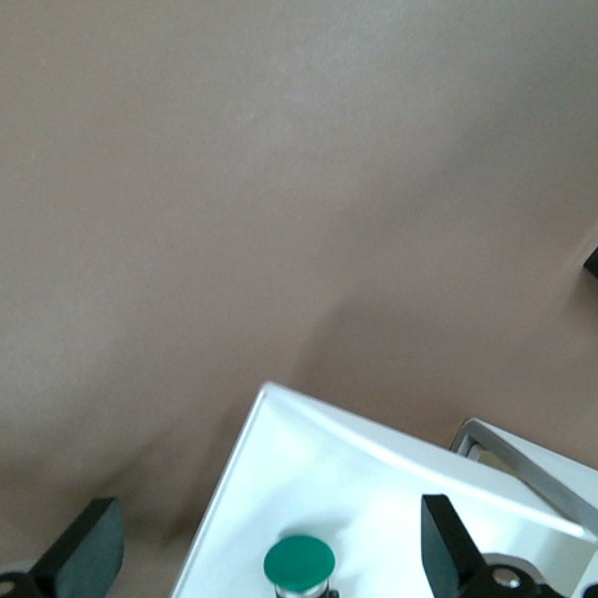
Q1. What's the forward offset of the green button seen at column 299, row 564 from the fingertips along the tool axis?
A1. About 9.3 cm

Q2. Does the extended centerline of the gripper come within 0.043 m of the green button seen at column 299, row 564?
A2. No

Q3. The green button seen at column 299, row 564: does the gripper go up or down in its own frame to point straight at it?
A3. Down

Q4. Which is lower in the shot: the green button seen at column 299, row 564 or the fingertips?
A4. The green button seen at column 299, row 564

